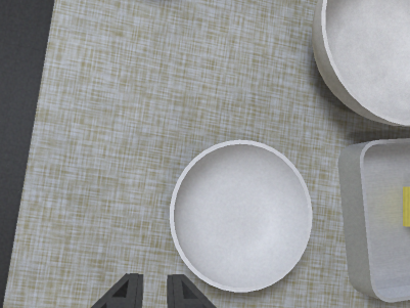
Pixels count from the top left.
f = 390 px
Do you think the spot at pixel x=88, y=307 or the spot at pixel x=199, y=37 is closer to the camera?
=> spot at pixel x=88, y=307
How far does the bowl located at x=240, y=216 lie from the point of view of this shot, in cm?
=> 30.8
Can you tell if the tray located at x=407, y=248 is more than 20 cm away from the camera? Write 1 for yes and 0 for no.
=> 1
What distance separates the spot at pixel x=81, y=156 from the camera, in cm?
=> 28.0
